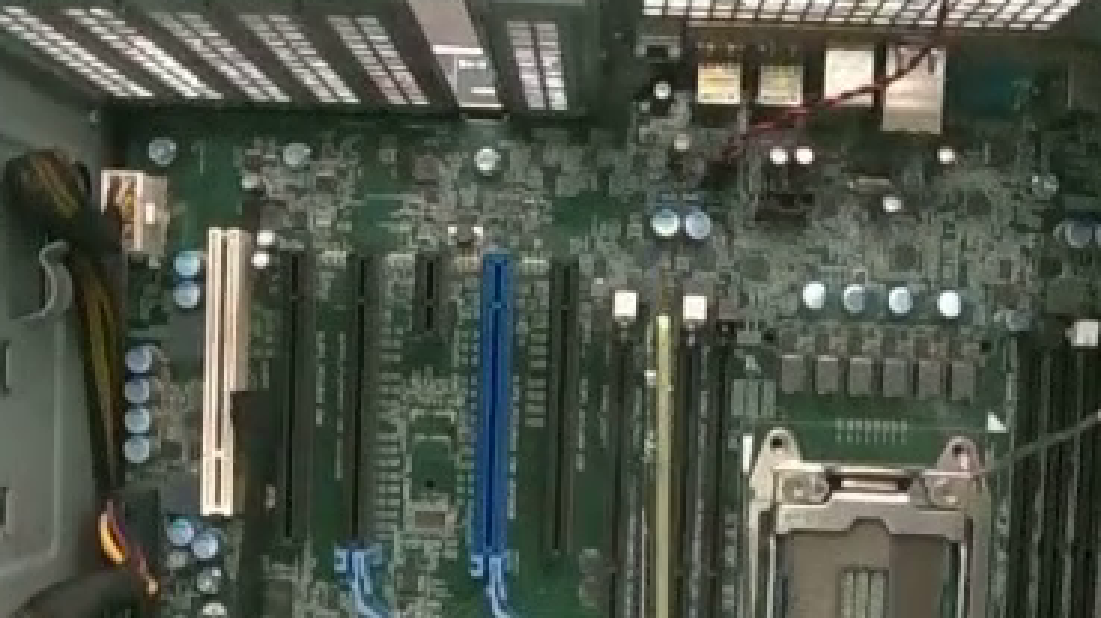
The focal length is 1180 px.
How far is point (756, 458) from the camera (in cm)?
36.3
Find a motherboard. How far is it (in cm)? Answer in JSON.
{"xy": [717, 437], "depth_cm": 36.3}
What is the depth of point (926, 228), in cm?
36.1
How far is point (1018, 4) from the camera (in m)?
0.300
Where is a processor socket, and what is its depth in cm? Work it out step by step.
Location: (863, 556)
Endpoints: (741, 593), (982, 601)
Apparent span = sqrt((982 - 741)**2 + (601 - 593)**2) = 241 px
Real span ~ 7.5 cm
Depth = focal length * real span / apparent span = 1180 * 7.5 / 241 = 36.7 cm
